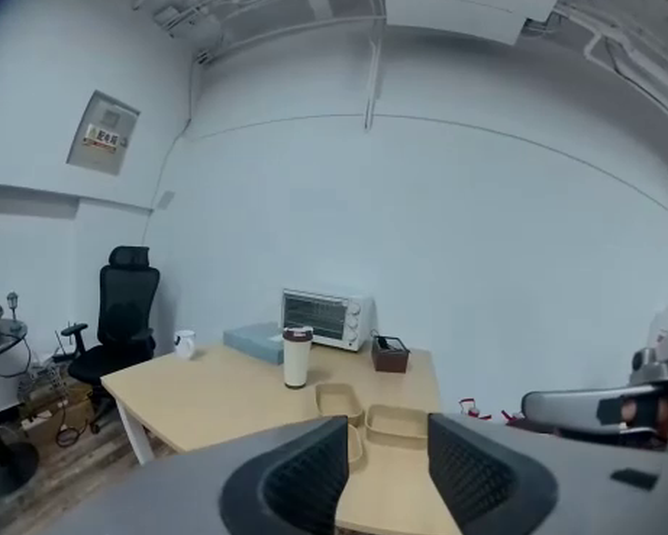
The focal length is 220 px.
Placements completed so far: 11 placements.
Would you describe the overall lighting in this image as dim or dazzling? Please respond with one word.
Dim

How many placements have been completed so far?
11 placements

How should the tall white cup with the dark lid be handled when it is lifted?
Grip its sides and keep it upright.

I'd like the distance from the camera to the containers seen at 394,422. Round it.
Depth: 46 centimetres.

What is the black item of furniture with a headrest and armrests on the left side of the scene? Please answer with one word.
Chair

